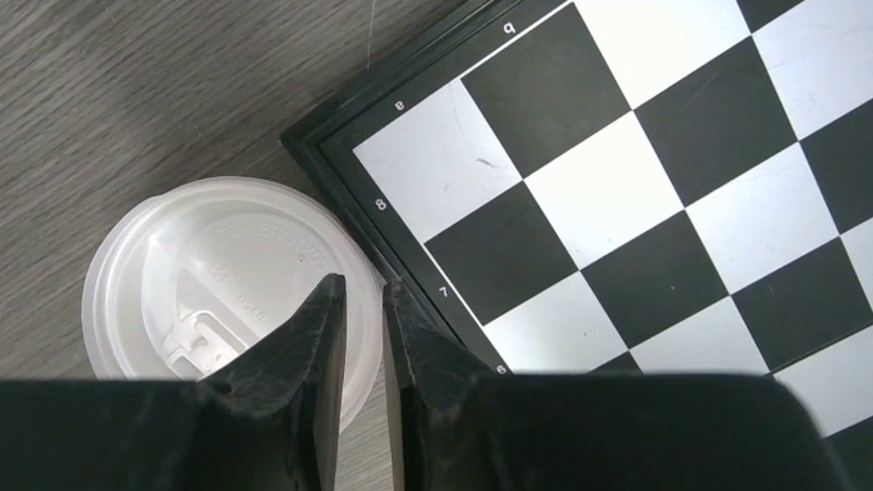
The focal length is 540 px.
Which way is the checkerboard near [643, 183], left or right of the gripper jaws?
right
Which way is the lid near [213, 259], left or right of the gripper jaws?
left
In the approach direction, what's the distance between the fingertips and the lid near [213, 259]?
approx. 0.7 inches
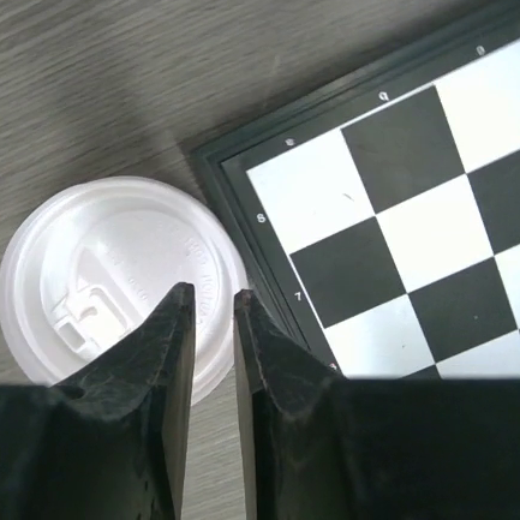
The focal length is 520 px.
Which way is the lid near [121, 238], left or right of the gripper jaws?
left
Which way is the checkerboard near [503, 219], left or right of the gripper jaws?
right
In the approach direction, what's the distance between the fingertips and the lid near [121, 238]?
approx. 1.7 inches
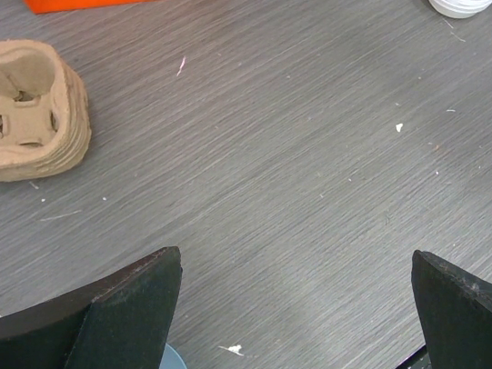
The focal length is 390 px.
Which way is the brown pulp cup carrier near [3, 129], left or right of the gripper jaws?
left
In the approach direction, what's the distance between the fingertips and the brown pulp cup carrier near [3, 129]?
approx. 7.5 inches
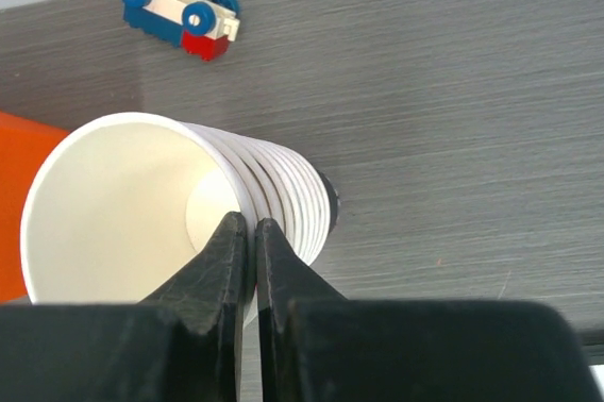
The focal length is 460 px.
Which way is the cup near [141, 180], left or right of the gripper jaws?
left
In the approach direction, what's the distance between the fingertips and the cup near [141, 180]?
approx. 1.5 inches
